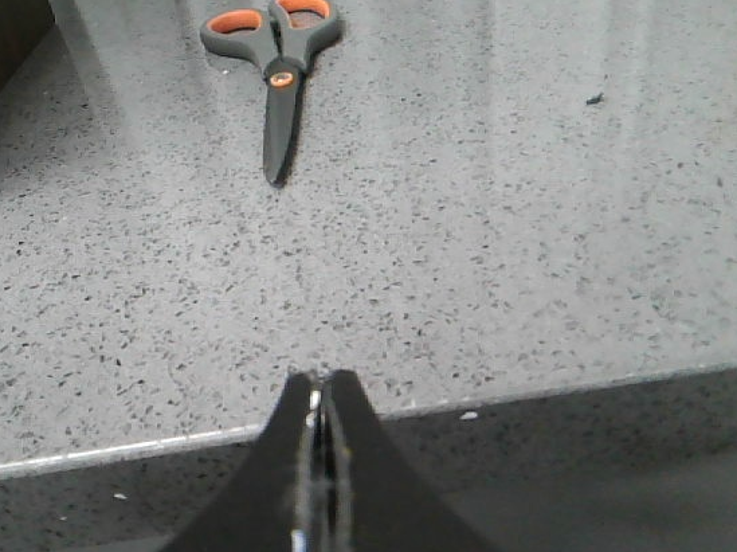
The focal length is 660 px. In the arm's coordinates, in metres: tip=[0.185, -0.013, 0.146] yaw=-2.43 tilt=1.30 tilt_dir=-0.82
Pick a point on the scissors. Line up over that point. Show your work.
Scissors: pixel (275, 55)
Going straight down, the gripper lands at: (357, 542)
Gap right in the picture ≈ -0.022 m
Gap up in the picture ≈ 0.254 m
Picture right, in the arm's axes = (cos(yaw), sin(yaw)) = (cos(-2.43), sin(-2.43)) = (-0.757, -0.653)
Picture up, in the arm's axes = (-sin(yaw), cos(yaw)) = (0.653, -0.757)
Move = gap right * picture right + gap up * picture up = -0.022 * (-0.757, -0.653) + 0.254 * (0.653, -0.757) = (0.183, -0.178) m
Target = tip + move = (0.185, -0.013) + (0.183, -0.178) = (0.368, -0.191) m
Distance to move = sqrt(0.183^2 + (-0.178)^2) = 0.255 m
Lined up before the move (within 0.02 m)? 0.255 >= 0.02, so no
